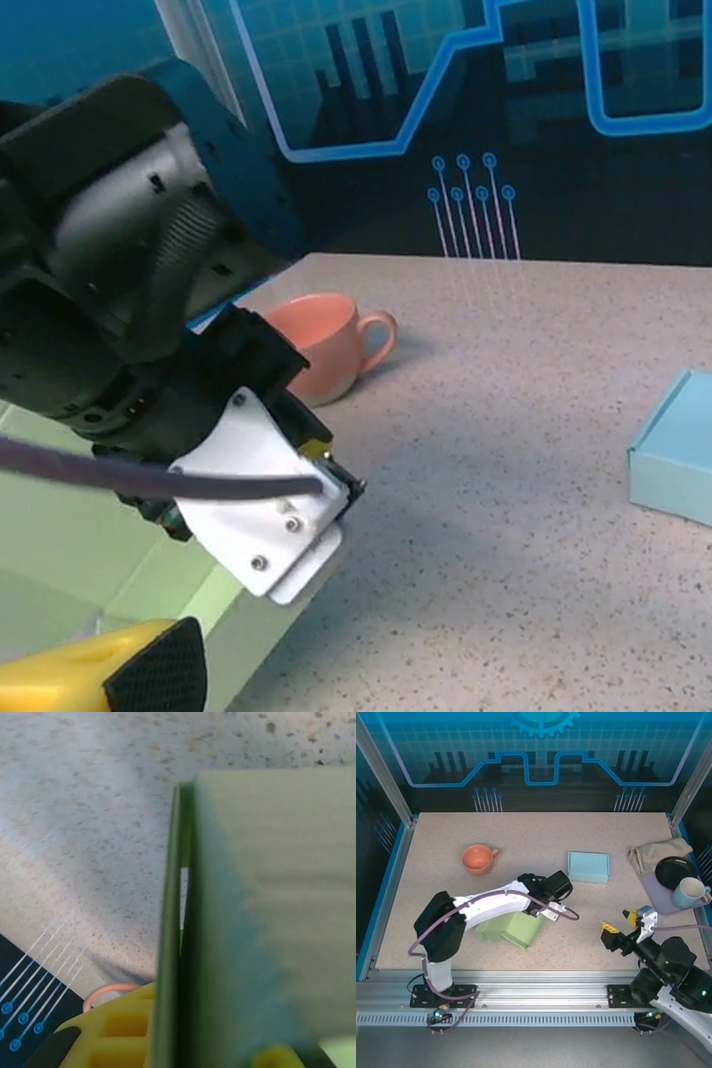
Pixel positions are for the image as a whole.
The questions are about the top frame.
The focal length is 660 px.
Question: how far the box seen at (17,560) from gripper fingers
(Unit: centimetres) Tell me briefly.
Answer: 33 cm from the fingertips.

